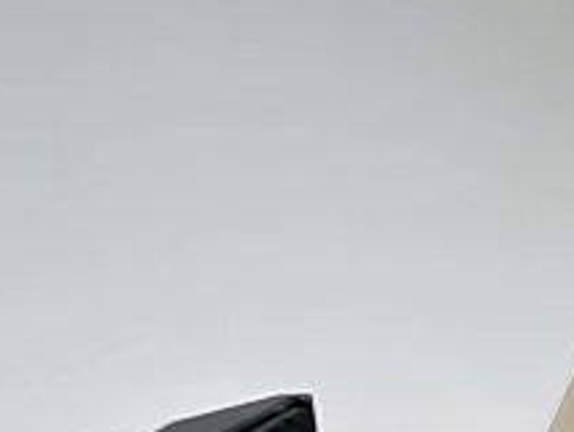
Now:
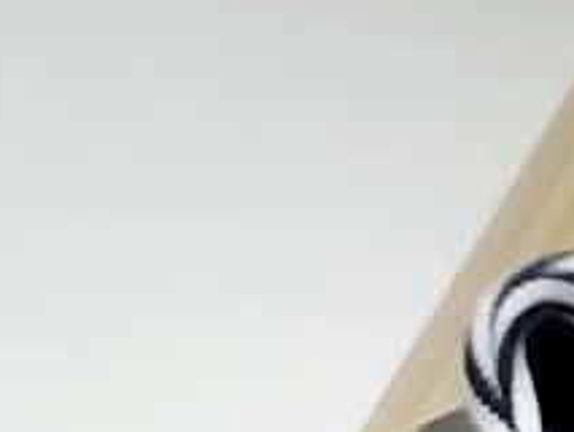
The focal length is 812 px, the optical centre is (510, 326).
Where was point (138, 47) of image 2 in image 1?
[250, 301]
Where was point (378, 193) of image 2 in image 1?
[439, 387]
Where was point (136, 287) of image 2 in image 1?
out of view
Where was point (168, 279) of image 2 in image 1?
out of view
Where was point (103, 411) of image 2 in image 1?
out of view
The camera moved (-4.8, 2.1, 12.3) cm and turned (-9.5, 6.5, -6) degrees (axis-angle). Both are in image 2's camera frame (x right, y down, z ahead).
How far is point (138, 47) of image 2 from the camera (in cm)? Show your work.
Same point in image 1: (250, 301)
Lens distortion: small
Without the rotation = (250, 301) rotated by (9.5, -6.5, 6) degrees = (149, 126)
Parallax in y = 126 - 47 = 79 px
Pixels from centre = 126 - 326 = -200 px
Depth = (focal length × move down - pixels from centre × move ahead) / parallax = (812 × 2.1 - (-200) × 12.3) / 79 = (1705.2 - (-2460)) / 79 = 4165.2 / 79 = 52.7 cm
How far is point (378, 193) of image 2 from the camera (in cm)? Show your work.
Same point in image 1: (439, 387)
Lens distortion: small
Without the rotation = (439, 387) rotated by (9.5, -6.5, 6) degrees = (346, 239)
Parallax in y = 239 - 193 = 46 px
Pixels from centre = 239 - 326 = -87 px
Depth = (focal length × move down - pixels from centre × move ahead) / parallax = (812 × 2.1 - (-87) × 12.3) / 46 = (1705.2 - (-1070.1)) / 46 = 2775.3 / 46 = 60.3 cm
